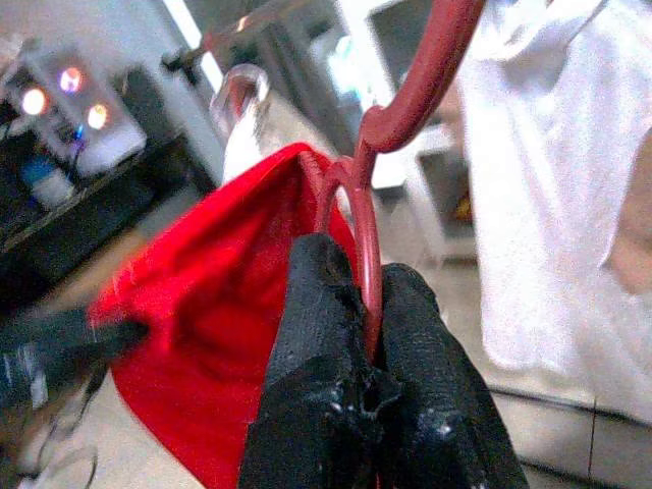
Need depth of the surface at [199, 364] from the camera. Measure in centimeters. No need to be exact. Close to 19 cm.
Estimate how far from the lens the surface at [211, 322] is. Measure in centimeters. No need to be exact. Roughly 19 cm.
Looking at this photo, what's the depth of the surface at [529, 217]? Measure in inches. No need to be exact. Approximately 20 in.
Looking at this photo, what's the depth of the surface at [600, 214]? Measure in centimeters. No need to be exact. I'd estimate 38 cm.
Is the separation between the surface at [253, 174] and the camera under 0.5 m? yes
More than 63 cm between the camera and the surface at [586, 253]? no
